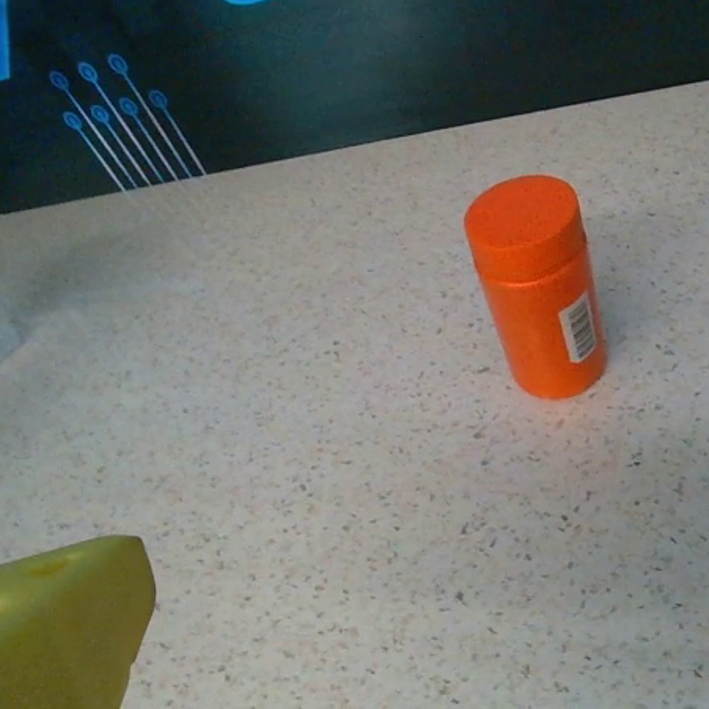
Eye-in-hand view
**Question:** With the gripper camera view in mind, would the orange bottle be narrower than 3 inches? Reply YES or NO.
**Answer:** YES

**Question:** Tell me: right or left, which way does the orange bottle have to move to be centred across the width of the photo?
**Answer:** left

**Question:** camera frame: the location of the white barcode sticker seen at (577, 316) relative to the orange bottle seen at (525, 222), as left/right, up/down, forward/back distances? Use inches.
**Answer:** right by 1.1 inches, down by 1.5 inches, forward by 1.0 inches

